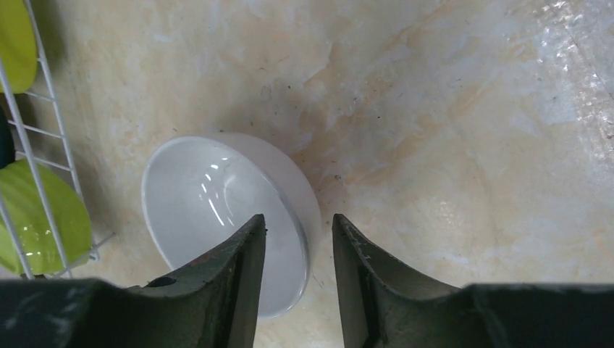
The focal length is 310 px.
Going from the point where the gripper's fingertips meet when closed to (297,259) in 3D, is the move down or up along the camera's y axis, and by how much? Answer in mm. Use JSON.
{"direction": "down", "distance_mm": 29}

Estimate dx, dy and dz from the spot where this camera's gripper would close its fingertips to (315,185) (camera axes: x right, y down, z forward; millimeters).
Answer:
(9, -14, 43)

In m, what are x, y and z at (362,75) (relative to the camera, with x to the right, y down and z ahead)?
(0.028, -0.050, 0.156)

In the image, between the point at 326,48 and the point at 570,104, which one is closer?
the point at 570,104

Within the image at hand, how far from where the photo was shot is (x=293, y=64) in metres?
0.170

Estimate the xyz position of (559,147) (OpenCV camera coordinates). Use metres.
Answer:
(0.107, -0.012, 0.131)

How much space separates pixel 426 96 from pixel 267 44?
0.292 feet

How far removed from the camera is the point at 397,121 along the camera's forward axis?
0.157m

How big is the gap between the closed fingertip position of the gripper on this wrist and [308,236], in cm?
1.0

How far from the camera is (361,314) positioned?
0.075 meters

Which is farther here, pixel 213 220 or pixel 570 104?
pixel 213 220

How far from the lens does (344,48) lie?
0.510ft

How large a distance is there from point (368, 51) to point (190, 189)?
13.9cm

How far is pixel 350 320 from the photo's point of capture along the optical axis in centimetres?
9.3

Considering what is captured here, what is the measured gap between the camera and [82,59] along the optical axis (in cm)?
24.4

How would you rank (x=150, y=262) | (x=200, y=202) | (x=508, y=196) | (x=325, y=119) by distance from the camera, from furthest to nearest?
(x=150, y=262)
(x=200, y=202)
(x=325, y=119)
(x=508, y=196)

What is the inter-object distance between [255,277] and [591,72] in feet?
0.486

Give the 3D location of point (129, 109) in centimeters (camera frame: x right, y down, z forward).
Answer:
(-13.8, -5.1, 24.1)

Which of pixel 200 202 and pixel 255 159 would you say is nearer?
pixel 255 159

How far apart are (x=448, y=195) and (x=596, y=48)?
80 millimetres

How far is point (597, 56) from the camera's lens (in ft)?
0.382

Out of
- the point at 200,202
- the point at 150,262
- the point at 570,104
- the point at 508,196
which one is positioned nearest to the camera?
the point at 570,104

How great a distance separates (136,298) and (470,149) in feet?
0.488

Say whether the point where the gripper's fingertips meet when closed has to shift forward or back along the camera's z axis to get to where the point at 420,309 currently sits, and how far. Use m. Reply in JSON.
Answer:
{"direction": "back", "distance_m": 0.104}

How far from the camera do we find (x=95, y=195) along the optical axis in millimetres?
311

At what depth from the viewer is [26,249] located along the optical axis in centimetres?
25.5

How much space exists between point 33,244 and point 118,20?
19.4 cm
